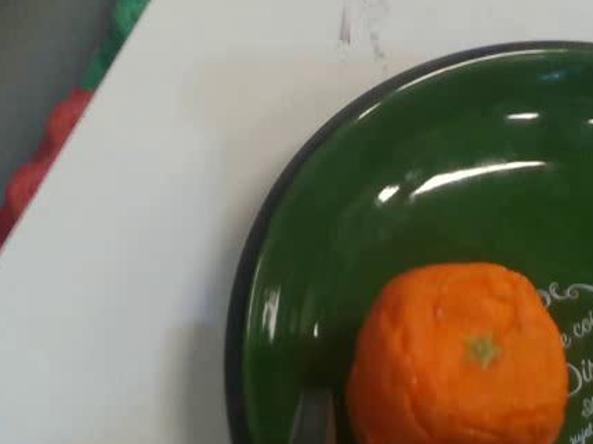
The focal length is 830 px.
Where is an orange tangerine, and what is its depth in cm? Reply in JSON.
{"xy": [459, 375], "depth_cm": 21.6}
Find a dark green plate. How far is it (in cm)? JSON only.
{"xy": [498, 165], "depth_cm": 29.5}
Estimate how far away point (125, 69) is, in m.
0.299
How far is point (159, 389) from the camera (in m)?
0.249
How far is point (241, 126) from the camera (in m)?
0.293
